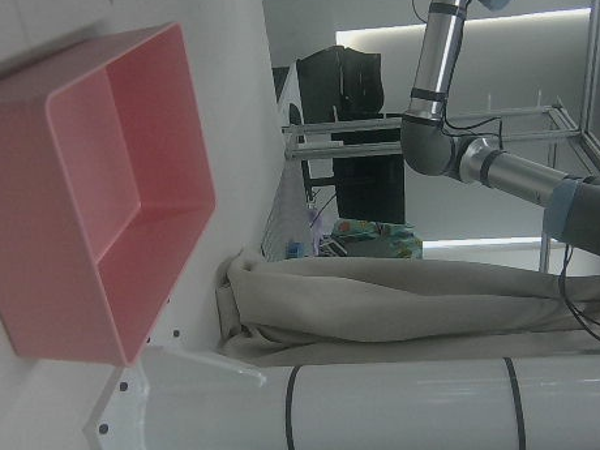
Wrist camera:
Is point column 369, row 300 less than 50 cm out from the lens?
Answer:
No.
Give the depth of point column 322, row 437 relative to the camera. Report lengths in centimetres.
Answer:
70.2 cm.
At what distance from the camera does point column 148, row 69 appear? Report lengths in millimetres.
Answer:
714 mm.
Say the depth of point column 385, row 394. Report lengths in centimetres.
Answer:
70.4 cm.
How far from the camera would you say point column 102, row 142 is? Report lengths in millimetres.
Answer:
703 mm.
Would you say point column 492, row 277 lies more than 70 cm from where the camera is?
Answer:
Yes.
